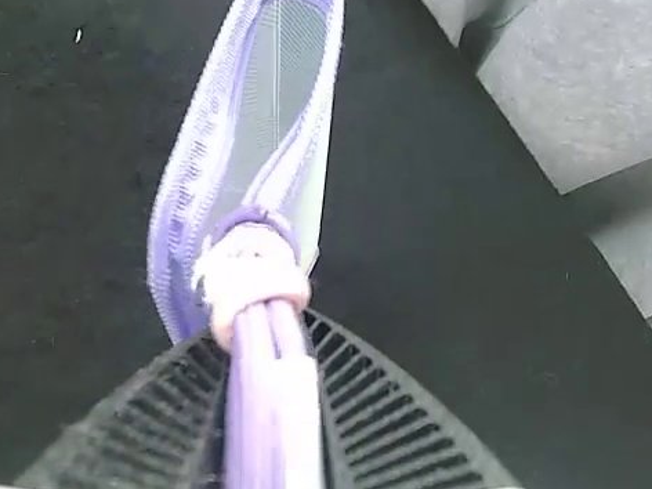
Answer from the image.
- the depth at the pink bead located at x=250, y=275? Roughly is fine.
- The pink bead located at x=250, y=275 sits about 12 cm away.
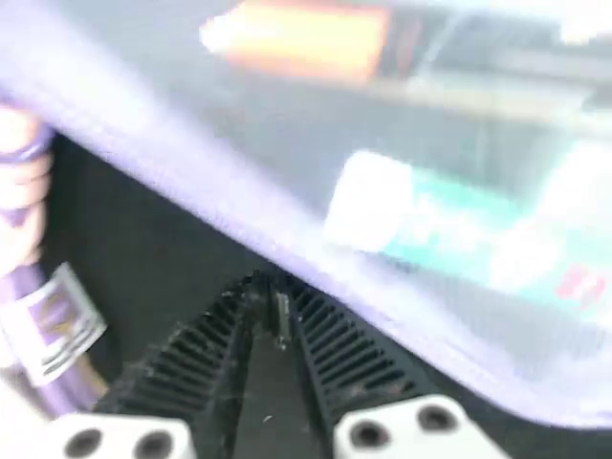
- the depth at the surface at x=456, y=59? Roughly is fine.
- The surface at x=456, y=59 sits about 10 cm away.
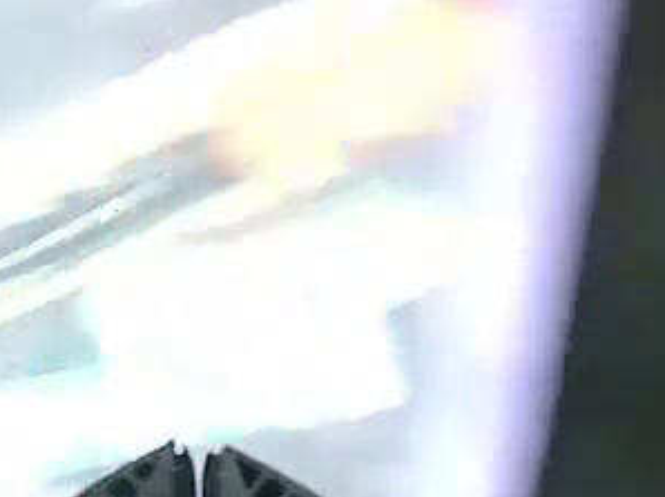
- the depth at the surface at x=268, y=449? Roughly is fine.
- The surface at x=268, y=449 sits about 21 cm away.
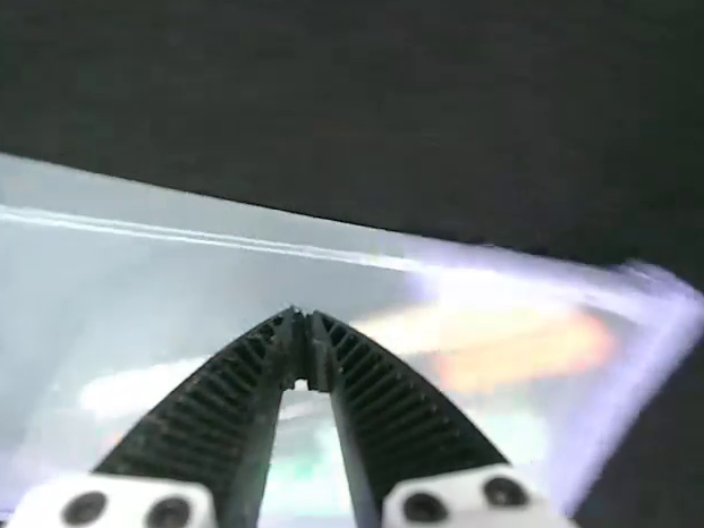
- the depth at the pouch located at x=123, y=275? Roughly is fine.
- The pouch located at x=123, y=275 sits about 15 cm away.
